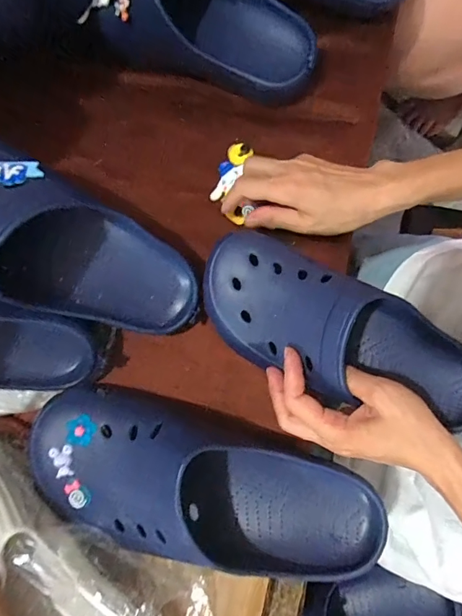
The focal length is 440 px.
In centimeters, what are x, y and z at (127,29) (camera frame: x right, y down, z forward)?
(-10.5, -28.3, 43.8)

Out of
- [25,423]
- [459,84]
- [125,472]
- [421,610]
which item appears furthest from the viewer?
[459,84]

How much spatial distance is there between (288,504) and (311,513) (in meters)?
0.021

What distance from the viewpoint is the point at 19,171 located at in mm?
330

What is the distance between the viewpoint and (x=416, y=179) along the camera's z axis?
36.0cm

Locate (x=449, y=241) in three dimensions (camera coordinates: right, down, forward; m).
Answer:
(0.287, -0.087, 0.564)

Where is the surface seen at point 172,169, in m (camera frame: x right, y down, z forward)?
(-0.064, -0.152, 0.478)

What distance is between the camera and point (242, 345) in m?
0.383

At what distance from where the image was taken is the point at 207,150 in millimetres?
476

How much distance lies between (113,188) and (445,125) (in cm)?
79.3

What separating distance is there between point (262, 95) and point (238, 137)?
0.053 m

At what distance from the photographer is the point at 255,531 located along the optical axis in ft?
1.211

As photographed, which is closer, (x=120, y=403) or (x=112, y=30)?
(x=120, y=403)

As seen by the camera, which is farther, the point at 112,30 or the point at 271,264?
the point at 112,30

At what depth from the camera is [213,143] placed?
1.555 feet

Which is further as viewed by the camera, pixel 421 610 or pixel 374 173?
pixel 421 610

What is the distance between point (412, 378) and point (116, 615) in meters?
0.297

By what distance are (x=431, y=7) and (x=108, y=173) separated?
17.75 inches

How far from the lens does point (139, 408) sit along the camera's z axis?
1.253 feet

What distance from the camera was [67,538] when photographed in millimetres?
359

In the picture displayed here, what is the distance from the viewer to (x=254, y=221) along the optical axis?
0.402 meters

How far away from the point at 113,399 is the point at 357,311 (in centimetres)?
22.1

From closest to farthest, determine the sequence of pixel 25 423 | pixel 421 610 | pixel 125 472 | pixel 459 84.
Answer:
pixel 125 472, pixel 25 423, pixel 421 610, pixel 459 84
